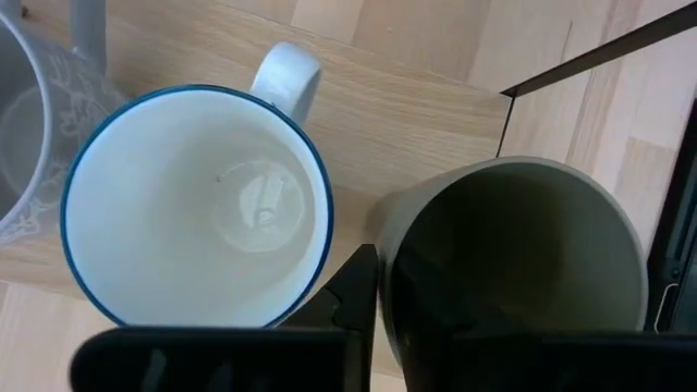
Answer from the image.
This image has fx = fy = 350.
Which object has the greater depth, pixel (x=228, y=28) or the olive cup seen at (x=512, y=261)?
=> pixel (x=228, y=28)
does the white flower-patterned mug seen at (x=196, y=207) sit closer to the lens than pixel (x=462, y=328) does
Answer yes or no.
=> no
If you stretched a string from the grey mug seen at (x=26, y=142) straight to the white flower-patterned mug seen at (x=196, y=207), how long would it be? (in centimetres)
=> ~12.1 cm
Pick the nearer of pixel (x=584, y=220) and pixel (x=464, y=105).
=> pixel (x=584, y=220)
